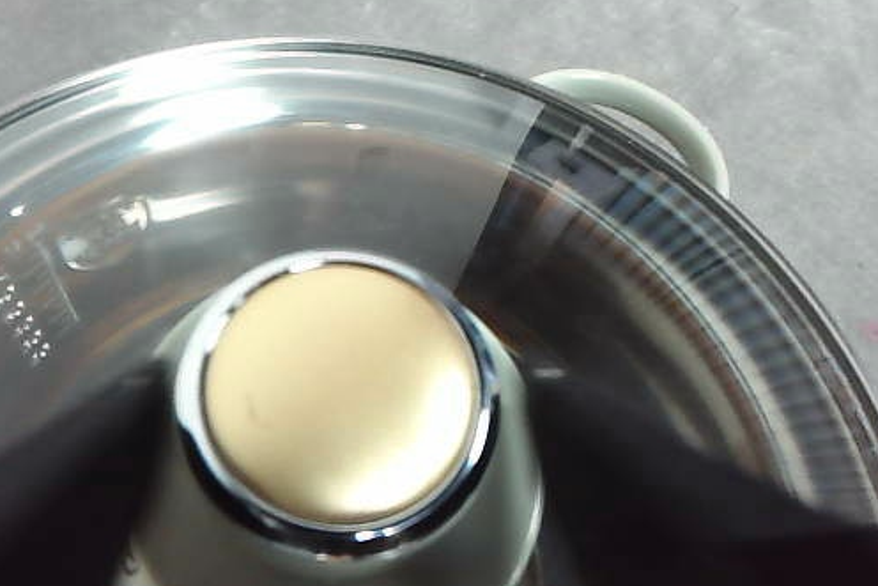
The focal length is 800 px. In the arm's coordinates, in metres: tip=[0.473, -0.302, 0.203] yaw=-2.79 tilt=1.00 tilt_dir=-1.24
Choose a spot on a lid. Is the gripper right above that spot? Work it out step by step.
Lid: pixel (18, 277)
Where the gripper would land: (343, 379)
Offset right in the picture: about -0.078 m
Offset up in the picture: about 0.049 m
Picture right, in the arm's axes = (cos(yaw), sin(yaw)) = (cos(-2.79), sin(-2.79)) = (-0.939, -0.344)
Picture up, in the arm's axes = (-sin(yaw), cos(yaw)) = (0.344, -0.939)
Move = offset right * picture right + offset up * picture up = -0.078 * (-0.939, -0.344) + 0.049 * (0.344, -0.939) = (0.090, -0.019) m
New position = tip + move = (0.473, -0.302) + (0.090, -0.019) = (0.563, -0.321) m
Length of the move = sqrt(0.090^2 + (-0.019)^2) = 0.092 m
Lined up (within 0.02 m)? 0.092 >= 0.02, so no
